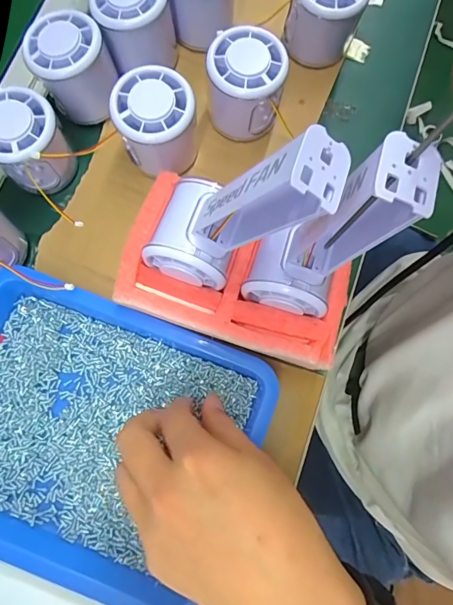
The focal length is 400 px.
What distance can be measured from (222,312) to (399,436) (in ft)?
0.646

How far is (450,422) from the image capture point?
11.60 inches

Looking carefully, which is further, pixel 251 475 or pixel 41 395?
pixel 41 395

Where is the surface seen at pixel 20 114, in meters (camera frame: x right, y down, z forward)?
(-0.140, -0.127, 0.273)

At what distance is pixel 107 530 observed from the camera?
273 millimetres

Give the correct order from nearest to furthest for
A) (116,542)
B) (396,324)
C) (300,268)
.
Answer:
1. (300,268)
2. (116,542)
3. (396,324)

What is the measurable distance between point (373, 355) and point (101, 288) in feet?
0.867

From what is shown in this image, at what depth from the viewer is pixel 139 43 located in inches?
12.05

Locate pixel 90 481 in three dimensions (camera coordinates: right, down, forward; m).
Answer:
(-0.093, 0.122, 0.275)

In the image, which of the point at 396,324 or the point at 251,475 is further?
the point at 396,324

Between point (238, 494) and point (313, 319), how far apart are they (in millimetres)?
119

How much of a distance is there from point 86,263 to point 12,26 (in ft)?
2.627

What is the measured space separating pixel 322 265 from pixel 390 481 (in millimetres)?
215

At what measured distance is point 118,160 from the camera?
32.4 centimetres

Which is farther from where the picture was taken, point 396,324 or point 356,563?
point 356,563

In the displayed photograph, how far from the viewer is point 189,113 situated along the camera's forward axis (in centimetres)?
26.9

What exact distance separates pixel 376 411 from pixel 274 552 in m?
0.208

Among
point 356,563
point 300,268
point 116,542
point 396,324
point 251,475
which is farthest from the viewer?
point 356,563

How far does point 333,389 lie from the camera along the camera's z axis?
18.31 inches

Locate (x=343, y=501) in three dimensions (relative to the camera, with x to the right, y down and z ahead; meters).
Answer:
(0.129, 0.219, 0.446)

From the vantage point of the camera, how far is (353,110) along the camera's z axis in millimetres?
347

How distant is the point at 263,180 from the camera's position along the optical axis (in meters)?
0.182

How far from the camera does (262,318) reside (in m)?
0.264
